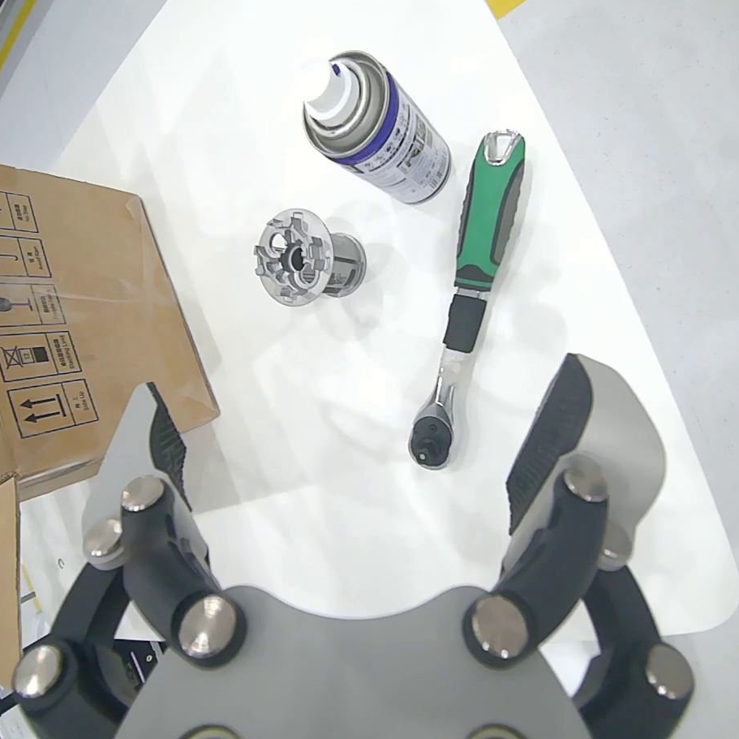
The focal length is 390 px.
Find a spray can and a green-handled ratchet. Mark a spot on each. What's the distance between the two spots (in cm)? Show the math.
Spray can: pixel (362, 123), depth ≈ 16.5 cm
Green-handled ratchet: pixel (495, 180), depth ≈ 21.3 cm
Offset in the image plane ≈ 7.2 cm
Depth offset = 21.3 − 16.5 = 4.8 cm
Distance = √(offset in the image plane² + depth offset²) = √(7.2² + 4.8²) = 8.7 cm
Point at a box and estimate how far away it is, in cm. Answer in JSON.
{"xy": [23, 305], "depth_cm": 26.2}
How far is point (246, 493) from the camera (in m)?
0.367
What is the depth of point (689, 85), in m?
0.659
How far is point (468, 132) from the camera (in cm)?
23.8
